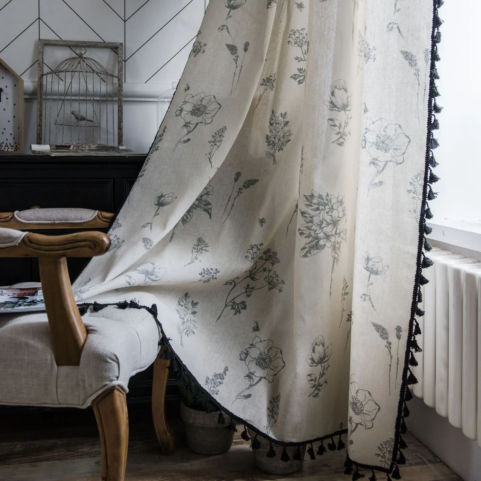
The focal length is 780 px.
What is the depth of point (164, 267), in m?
2.346
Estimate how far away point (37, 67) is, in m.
2.986
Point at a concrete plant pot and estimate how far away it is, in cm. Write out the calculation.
Pixel: (276, 460)
Edges: (252, 449), (301, 466)
Size in the image = √((301 - 252)² + (466 - 449)²) = 52 px
Actual size ≈ 15.8 cm
Distance = focal length × actual size / size in the image = 780 × 15.8 / 52 = 237.0 cm
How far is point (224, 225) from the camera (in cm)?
244.2
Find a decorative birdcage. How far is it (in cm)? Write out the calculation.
Pixel: (80, 97)
Edges: (79, 42), (81, 146)
Size in the image = √((81 - 79)² + (146 - 42)²) = 104 px
Actual size ≈ 40.6 cm
Distance = focal length × actual size / size in the image = 780 × 40.6 / 104 = 304.5 cm
